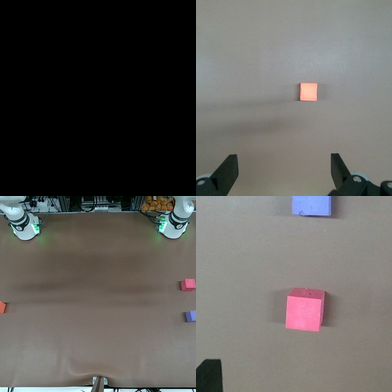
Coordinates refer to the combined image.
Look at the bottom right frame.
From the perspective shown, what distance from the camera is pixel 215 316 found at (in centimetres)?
69.2

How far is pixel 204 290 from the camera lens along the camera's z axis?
68.3cm

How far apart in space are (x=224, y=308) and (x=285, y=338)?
0.437 feet

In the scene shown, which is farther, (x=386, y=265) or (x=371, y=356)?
(x=371, y=356)

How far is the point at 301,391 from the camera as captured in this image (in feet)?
2.30

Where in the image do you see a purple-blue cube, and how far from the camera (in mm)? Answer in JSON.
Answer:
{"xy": [313, 197], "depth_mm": 544}

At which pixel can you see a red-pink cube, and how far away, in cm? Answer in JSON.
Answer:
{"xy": [303, 309], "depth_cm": 59.6}

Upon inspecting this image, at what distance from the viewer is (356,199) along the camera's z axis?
1.924ft

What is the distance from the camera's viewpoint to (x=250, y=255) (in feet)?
2.13

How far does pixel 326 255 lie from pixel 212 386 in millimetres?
491

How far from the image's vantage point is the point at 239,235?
0.64 metres

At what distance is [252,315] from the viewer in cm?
67.8

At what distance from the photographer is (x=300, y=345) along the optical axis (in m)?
0.68

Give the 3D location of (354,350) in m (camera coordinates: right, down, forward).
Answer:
(0.120, 0.109, 0.658)

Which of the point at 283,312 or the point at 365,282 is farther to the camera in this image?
the point at 283,312

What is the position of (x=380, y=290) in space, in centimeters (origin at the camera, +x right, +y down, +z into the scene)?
(16.2, -0.7, 62.0)

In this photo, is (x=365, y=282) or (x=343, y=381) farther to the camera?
(x=343, y=381)

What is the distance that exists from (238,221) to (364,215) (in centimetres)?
23.6

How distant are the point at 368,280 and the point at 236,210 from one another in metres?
0.28
